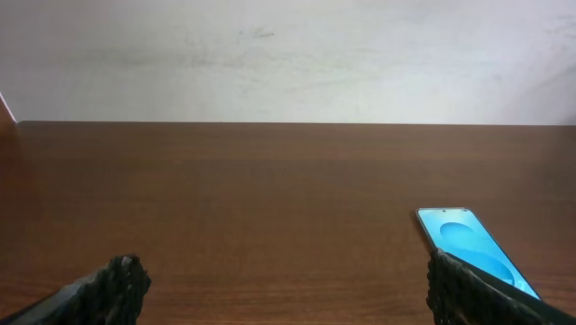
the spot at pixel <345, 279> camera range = 29 centimetres.
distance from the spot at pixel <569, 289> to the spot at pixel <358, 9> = 47 centimetres.
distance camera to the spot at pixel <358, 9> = 51 centimetres.
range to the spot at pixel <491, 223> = 36 centimetres.
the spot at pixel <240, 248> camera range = 33 centimetres.
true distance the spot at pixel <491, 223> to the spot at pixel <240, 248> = 30 centimetres.
